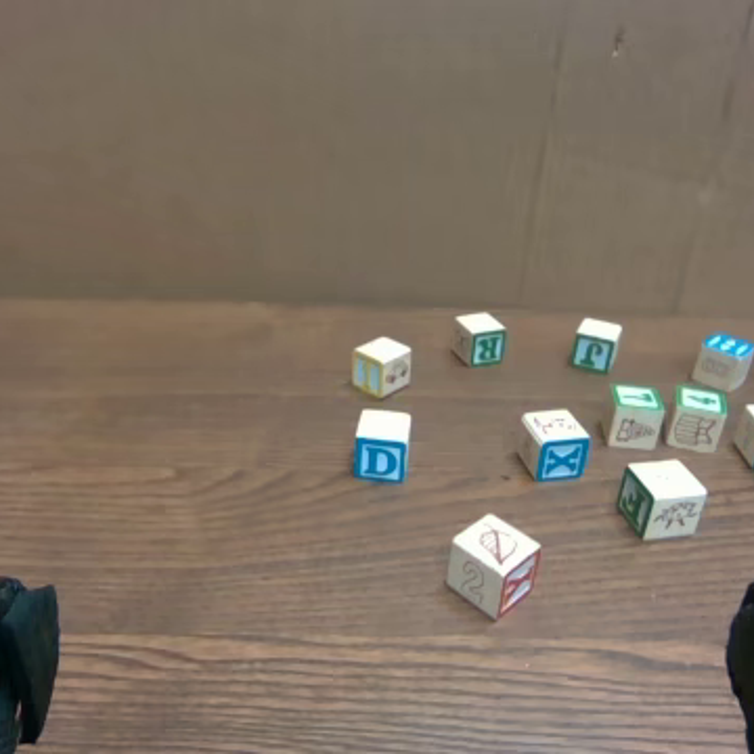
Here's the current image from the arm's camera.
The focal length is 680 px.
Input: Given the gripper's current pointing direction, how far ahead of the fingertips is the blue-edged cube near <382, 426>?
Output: 275 mm
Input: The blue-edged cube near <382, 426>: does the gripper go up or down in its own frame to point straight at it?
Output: down
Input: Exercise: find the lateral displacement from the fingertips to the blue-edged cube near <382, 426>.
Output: right 8 mm
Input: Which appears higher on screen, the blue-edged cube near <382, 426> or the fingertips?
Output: the blue-edged cube near <382, 426>
